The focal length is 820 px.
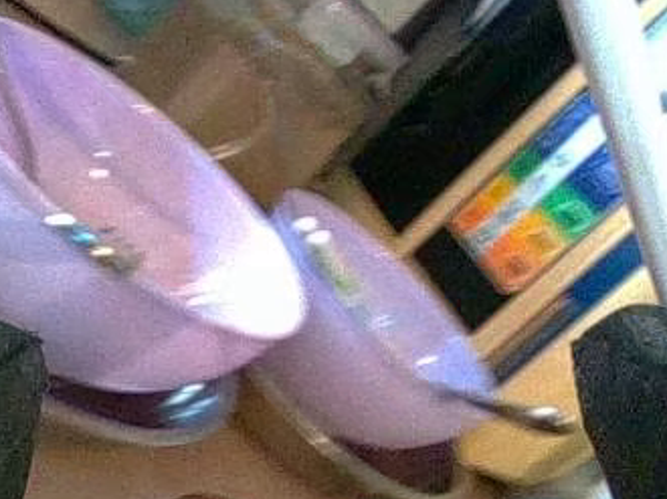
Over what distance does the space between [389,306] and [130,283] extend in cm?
25.6

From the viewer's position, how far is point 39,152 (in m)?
0.291

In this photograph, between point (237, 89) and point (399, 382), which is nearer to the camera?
point (399, 382)

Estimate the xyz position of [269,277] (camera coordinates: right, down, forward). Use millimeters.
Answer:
(-24, 10, 295)

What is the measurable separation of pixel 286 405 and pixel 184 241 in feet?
0.252

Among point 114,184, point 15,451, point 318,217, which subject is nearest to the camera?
point 15,451

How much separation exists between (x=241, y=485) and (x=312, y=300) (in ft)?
0.265

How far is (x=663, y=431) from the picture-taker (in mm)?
82

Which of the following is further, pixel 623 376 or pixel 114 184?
pixel 114 184

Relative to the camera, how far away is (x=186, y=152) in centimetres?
32.8

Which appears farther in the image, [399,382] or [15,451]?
[399,382]

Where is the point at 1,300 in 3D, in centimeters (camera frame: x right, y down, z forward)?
(-8.9, 1.3, 20.9)

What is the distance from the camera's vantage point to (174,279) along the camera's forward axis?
0.962 ft

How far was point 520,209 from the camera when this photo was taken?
1.518ft

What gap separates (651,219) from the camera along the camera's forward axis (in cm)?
9.9

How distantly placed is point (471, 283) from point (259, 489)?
0.660 feet

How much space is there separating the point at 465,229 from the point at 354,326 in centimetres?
16.7

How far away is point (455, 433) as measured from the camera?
1.192ft

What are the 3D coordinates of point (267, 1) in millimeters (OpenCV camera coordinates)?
(-37, -137, 453)

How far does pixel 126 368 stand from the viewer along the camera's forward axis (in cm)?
21.9

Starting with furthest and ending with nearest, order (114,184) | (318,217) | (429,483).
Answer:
1. (318,217)
2. (429,483)
3. (114,184)

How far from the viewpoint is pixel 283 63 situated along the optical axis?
1.479 feet

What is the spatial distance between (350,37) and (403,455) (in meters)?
0.232
